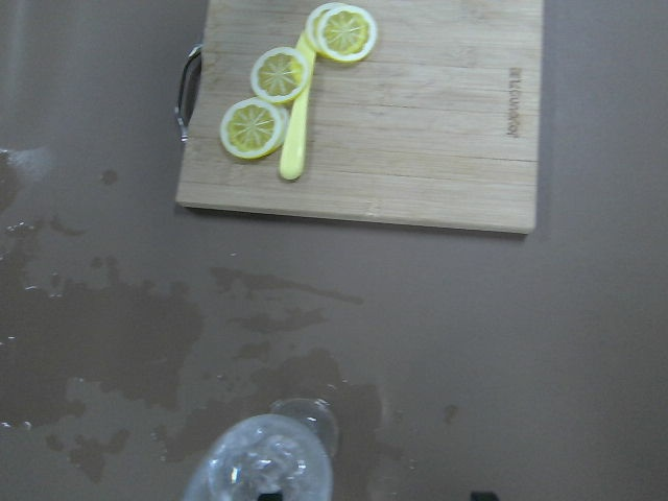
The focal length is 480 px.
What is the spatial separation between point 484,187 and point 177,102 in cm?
31.1

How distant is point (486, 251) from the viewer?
1.449ft

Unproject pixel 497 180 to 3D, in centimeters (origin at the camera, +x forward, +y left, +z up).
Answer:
(43.6, -14.6, 6.2)

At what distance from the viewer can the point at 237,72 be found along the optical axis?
0.47m

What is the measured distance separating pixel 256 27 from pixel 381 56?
0.421 feet

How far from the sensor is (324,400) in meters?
0.43

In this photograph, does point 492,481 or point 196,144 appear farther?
point 196,144

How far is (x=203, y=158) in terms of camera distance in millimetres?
457

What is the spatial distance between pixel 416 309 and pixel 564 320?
0.13 meters

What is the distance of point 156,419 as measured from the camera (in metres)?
0.43

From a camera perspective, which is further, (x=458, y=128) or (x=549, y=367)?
(x=458, y=128)

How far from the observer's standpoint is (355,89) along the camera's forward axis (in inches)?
18.16

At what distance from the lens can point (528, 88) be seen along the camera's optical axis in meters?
0.45

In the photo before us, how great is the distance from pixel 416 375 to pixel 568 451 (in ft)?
0.46

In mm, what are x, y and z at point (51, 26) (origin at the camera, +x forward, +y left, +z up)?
(515, 304, 239)

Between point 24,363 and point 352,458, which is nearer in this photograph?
point 352,458

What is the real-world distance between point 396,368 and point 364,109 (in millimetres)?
242

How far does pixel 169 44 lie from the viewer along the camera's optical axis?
50.2 centimetres

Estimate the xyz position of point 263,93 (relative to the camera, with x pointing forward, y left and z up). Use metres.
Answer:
(0.457, 0.068, 0.147)

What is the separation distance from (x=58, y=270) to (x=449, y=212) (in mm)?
373

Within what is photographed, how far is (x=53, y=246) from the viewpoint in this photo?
0.47m
